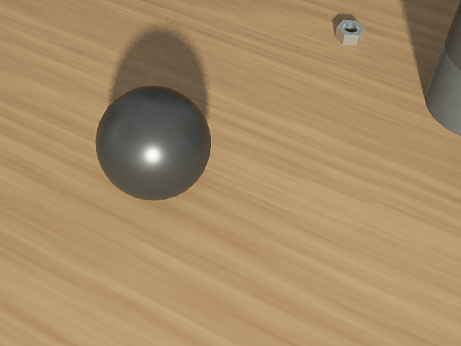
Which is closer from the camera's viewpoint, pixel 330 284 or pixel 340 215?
pixel 330 284

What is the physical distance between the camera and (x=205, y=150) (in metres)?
0.288

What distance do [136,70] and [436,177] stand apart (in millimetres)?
190

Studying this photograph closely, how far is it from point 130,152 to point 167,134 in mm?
18

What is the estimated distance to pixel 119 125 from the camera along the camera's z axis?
0.274 metres

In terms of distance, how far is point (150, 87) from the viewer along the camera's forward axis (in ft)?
0.942

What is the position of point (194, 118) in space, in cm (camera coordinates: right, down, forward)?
(-1.7, -2.6, 28.2)

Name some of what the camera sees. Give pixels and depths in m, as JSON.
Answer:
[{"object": "ball", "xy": [153, 143], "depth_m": 0.270}]

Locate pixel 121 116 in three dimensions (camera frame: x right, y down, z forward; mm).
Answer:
(-50, -26, 275)

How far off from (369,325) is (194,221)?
9.8 cm

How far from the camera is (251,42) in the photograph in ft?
1.304

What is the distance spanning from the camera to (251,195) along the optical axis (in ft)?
1.035

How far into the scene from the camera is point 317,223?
30.5 cm

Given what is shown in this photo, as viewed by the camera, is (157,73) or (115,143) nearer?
(115,143)

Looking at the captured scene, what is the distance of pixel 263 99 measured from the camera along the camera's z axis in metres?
0.363

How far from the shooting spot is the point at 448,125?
1.148 feet

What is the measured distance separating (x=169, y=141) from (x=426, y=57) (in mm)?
208

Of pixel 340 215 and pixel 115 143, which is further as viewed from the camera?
pixel 340 215
